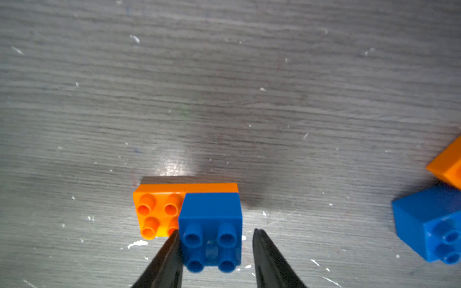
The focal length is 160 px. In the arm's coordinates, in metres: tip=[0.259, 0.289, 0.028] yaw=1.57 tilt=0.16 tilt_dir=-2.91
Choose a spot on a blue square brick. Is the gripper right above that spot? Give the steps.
Blue square brick: pixel (211, 212)
Where the gripper would land: (226, 236)
Offset right in the picture ≈ -0.007 m
Offset up in the picture ≈ 0.022 m
Picture right, in the arm's axes = (cos(yaw), sin(yaw)) = (cos(1.57), sin(1.57)) = (0.001, 1.000)
Picture up, in the arm's axes = (-sin(yaw), cos(yaw)) = (-1.000, 0.001)
Move = offset right · picture right + offset up · picture up = -0.007 · (0.001, 1.000) + 0.022 · (-1.000, 0.001) = (-0.022, -0.007) m
Target = tip + move = (0.259, 0.289) + (-0.022, -0.007) = (0.237, 0.282) m
Length of the move = √((-0.022)² + (-0.007)²) = 0.023 m
Lined up (within 0.02 m)? 0.023 ≥ 0.02, so no
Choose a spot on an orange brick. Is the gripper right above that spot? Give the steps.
Orange brick: pixel (154, 209)
Where the gripper would land: (226, 236)
Offset right in the picture ≈ -0.044 m
Offset up in the picture ≈ 0.012 m
Picture right, in the arm's axes = (cos(yaw), sin(yaw)) = (cos(1.57), sin(1.57)) = (0.001, 1.000)
Picture up, in the arm's axes = (-sin(yaw), cos(yaw)) = (-1.000, 0.001)
Move = offset right · picture right + offset up · picture up = -0.044 · (0.001, 1.000) + 0.012 · (-1.000, 0.001) = (-0.012, -0.044) m
Target = tip + move = (0.259, 0.289) + (-0.012, -0.044) = (0.247, 0.245) m
Length of the move = √((-0.012)² + (-0.044)²) = 0.046 m
Lined up (within 0.02 m)? 0.046 ≥ 0.02, so no
